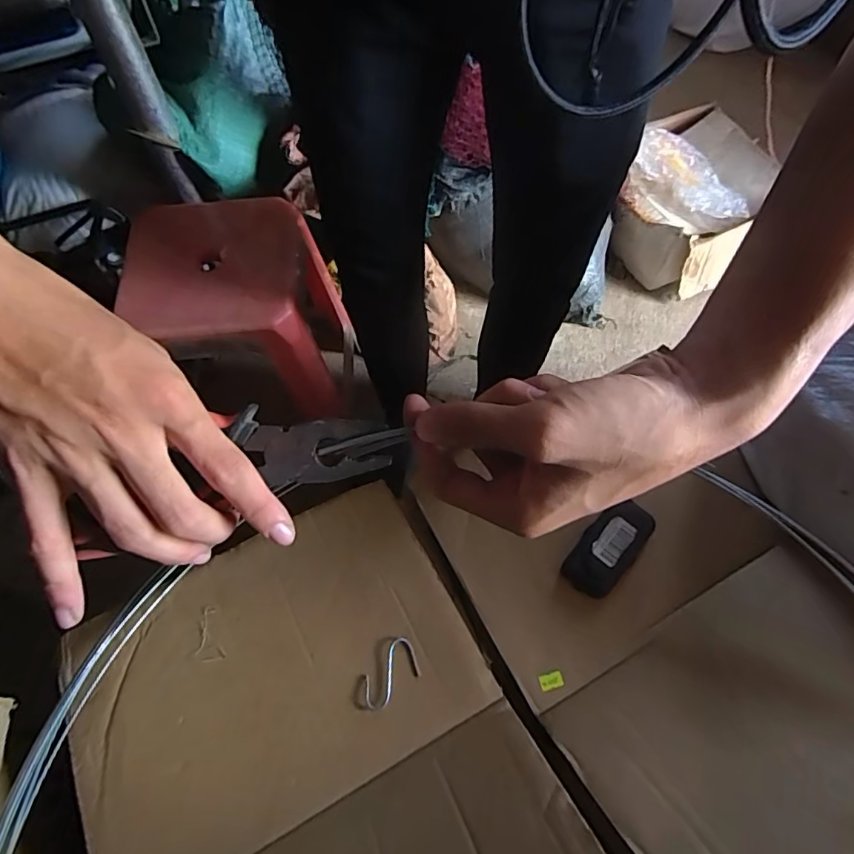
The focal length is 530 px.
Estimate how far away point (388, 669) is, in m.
0.493
